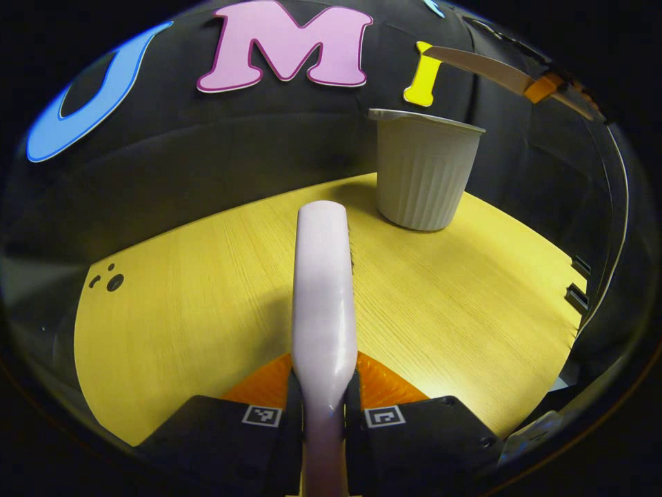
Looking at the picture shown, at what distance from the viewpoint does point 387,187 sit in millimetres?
412

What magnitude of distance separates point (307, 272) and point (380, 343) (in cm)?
17.8

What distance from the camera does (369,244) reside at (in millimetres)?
389

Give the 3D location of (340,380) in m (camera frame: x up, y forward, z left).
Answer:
(-0.076, 0.094, -0.006)

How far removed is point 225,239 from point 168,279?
0.142m

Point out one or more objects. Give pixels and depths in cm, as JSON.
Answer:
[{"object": "broom", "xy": [323, 289], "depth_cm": 12.2}, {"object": "bin", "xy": [424, 172], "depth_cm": 33.7}]

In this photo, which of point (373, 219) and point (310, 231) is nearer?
point (310, 231)

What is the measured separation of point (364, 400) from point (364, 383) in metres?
0.016

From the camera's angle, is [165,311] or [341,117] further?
[341,117]

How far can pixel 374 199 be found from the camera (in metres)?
0.521

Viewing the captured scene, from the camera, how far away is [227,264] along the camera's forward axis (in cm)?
33.8

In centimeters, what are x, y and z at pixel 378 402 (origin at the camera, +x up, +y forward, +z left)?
(-8.0, 7.6, -2.3)

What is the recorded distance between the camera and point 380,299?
0.293 m

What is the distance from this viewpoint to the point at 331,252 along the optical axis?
0.135 m

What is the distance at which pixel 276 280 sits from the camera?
317mm

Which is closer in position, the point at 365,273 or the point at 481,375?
the point at 481,375

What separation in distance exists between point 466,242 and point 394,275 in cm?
20.3

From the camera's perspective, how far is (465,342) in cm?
22.7
